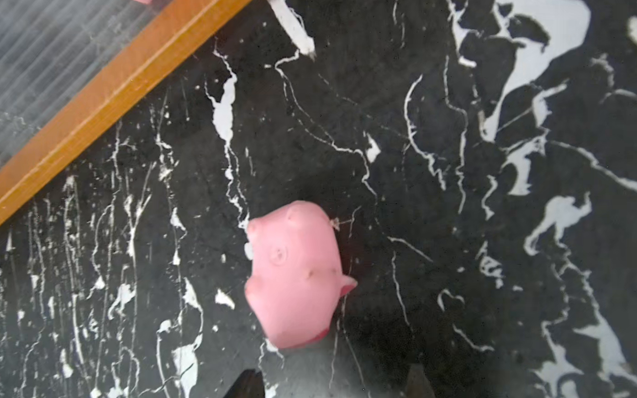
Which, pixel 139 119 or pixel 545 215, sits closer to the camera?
pixel 545 215

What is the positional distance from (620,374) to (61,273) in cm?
24.9

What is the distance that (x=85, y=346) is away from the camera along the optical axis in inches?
6.50

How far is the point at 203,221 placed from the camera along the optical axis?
145 mm

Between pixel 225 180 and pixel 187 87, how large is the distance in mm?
50

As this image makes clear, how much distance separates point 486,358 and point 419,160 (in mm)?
67

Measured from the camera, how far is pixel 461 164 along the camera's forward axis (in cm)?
10.6

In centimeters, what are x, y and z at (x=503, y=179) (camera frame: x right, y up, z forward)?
(6.3, 0.6, 10.1)

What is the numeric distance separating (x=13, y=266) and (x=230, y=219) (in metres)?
0.153

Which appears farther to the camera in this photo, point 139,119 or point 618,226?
point 139,119

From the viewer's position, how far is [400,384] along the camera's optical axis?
0.107m

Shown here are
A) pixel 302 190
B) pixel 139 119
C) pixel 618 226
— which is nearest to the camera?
pixel 618 226

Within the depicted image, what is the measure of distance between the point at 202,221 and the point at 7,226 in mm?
147

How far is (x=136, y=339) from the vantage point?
153mm

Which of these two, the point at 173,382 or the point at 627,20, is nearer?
the point at 627,20

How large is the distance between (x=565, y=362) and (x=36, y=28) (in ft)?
0.995

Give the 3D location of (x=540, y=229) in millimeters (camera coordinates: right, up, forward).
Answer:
(73, -9, 95)

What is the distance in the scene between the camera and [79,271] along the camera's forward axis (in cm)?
17.1

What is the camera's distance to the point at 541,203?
9.6cm

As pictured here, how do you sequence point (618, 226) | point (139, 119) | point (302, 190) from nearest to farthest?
1. point (618, 226)
2. point (302, 190)
3. point (139, 119)

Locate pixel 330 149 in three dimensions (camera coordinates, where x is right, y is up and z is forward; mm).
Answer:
(5, 19, 125)

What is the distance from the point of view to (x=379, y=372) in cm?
11.0

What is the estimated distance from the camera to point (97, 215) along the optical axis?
170mm
